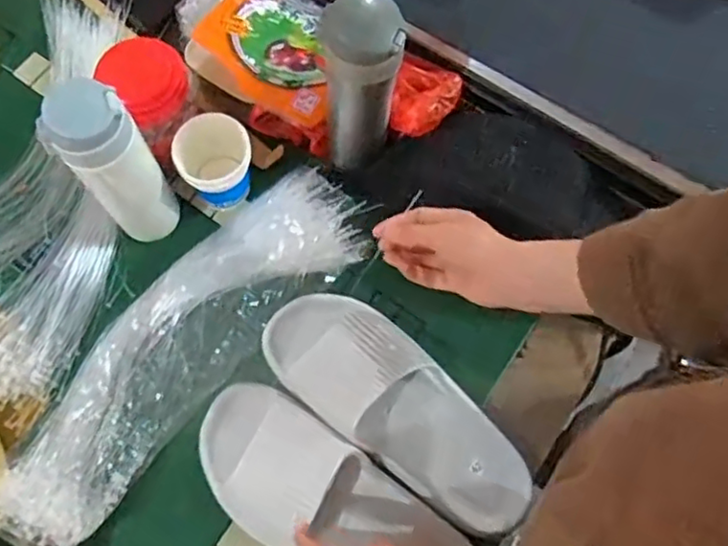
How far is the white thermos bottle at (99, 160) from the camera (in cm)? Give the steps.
Opposite edges: (50, 87), (177, 225)
True size ≈ 16.7 cm
Apparent size = sqrt((177 - 50)^2 + (225 - 87)^2) = 188 px
Focal length ≈ 640 px
Depth = focal length * true size / apparent size = 640 * 16.7 / 188 = 56.9 cm
